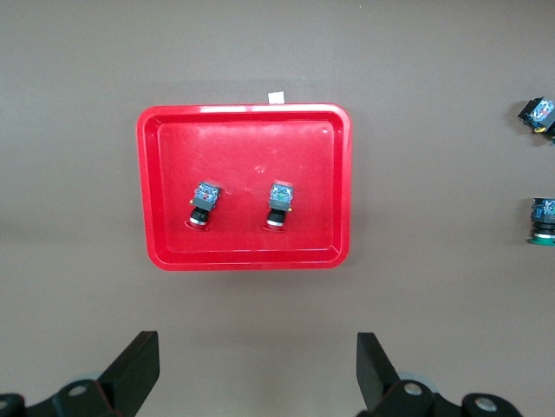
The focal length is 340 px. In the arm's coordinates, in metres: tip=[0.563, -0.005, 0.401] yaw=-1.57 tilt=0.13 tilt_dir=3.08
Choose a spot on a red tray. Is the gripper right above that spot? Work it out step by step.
Red tray: pixel (241, 148)
Spot straight below the gripper: (275, 201)
Error right in the picture ≈ -0.054 m
Error up in the picture ≈ 0.081 m
Picture right, in the arm's axes = (cos(yaw), sin(yaw)) = (cos(-1.57), sin(-1.57)) = (0.001, -1.000)
Picture up, in the arm's axes = (-sin(yaw), cos(yaw)) = (1.000, 0.001)
Move = error right × picture right + error up × picture up = -0.054 × (0.001, -1.000) + 0.081 × (1.000, 0.001) = (0.081, 0.054) m
New position = tip + move = (0.563, -0.005) + (0.081, 0.054) = (0.644, 0.049) m
Distance to move = √(0.081² + 0.054²) = 0.097 m
Lined up (within 0.02 m)? 0.097 ≥ 0.02, so no
